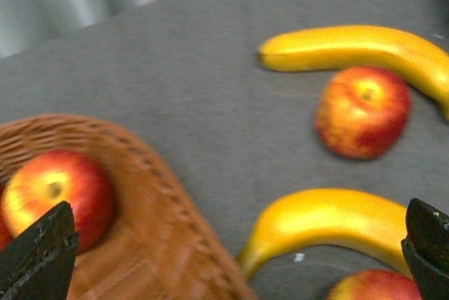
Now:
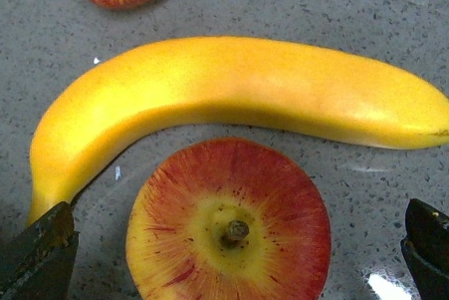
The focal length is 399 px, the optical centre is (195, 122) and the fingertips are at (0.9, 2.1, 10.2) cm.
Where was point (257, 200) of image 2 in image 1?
out of view
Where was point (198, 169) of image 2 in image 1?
[389, 286]
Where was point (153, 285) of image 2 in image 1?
out of view
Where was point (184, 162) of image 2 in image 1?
[381, 278]
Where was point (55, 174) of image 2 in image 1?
[268, 239]
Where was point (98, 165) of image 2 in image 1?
[293, 247]
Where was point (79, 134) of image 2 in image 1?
[297, 223]
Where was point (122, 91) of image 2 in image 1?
[337, 212]
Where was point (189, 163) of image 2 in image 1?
[384, 280]
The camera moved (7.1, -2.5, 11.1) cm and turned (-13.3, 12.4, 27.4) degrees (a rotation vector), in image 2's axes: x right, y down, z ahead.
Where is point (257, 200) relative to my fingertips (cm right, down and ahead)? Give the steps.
Same point in image 1: out of view, so can't triangulate
Depth by eye ≈ 12.2 cm
Right of the camera = (x - centre x) × depth / focal length = (257 - 195) × 12.2 / 399 = 1.9 cm
Down from the camera = (y - centre y) × depth / focal length = (200 - 122) × 12.2 / 399 = 2.4 cm
From the fingertips = (right, down, depth) - fingertips = (1.9, 2.4, 12.2) - (0.9, 2.1, 10.2) = (1.0, 0.3, 2.0) cm
Would the fingertips close on that exact spot? no
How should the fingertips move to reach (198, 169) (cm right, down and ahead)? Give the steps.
Same point in image 1: (389, 286)
Lens distortion: small
Corrected for the turn = (389, 286) rotated by (13.3, -12.4, -27.4) degrees = (314, 106)
Parallax in x = 314 - 198 = 116 px
Pixels from centre = 314 - 195 = 119 px
Depth = (focal length × move right - pixels from centre × move ahead) / parallax = (399 × 7.1 - 119 × 11.1) / 116 = (2832.9 - 1320.9) / 116 = 1512 / 116 = 13.0 cm
Right of the camera = (x - centre x) × depth / focal length = (198 - 195) × 13.0 / 399 = 0.1 cm
Down from the camera = (y - centre y) × depth / focal length = (169 - 122) × 13.0 / 399 = 1.5 cm
From the fingertips = (right, down, depth) - fingertips = (0.1, 1.5, 13.0) - (0.9, 2.1, 10.2) = (-0.8, -0.6, 2.8) cm
Would the fingertips close on that exact spot? no
